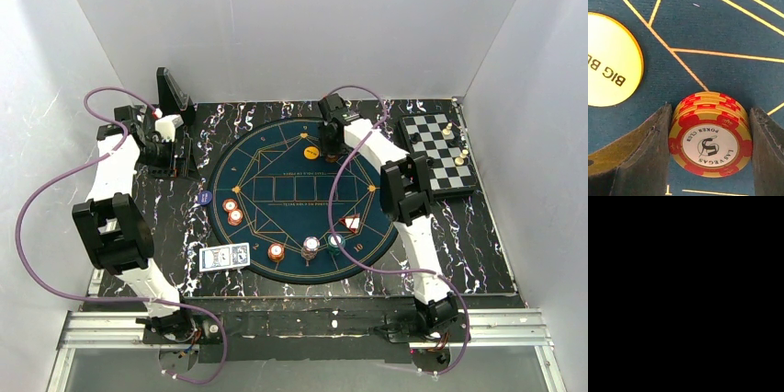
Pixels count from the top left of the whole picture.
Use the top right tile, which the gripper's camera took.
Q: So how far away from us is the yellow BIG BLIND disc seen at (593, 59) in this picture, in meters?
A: 0.139 m.
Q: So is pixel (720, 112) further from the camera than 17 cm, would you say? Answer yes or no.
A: No.
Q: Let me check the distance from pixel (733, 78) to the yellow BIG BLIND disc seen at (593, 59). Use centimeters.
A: 6.9 cm.
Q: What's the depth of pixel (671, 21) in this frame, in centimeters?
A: 13.0 cm.
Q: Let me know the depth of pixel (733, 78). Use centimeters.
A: 14.0 cm.
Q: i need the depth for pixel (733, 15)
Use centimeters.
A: 12.6 cm.
